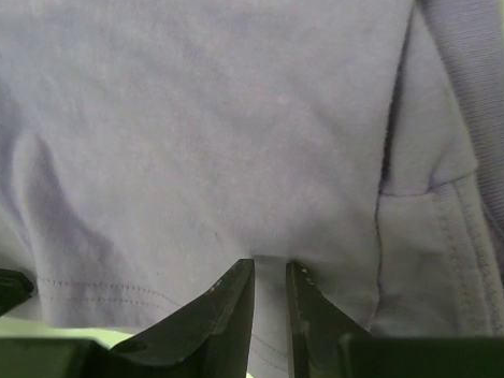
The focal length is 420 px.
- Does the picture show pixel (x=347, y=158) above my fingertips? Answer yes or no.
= Yes.
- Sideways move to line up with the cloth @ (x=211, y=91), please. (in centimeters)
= left: 1.7
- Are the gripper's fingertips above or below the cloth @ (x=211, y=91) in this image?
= Below.
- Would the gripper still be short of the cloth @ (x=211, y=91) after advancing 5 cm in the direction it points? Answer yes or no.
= No.
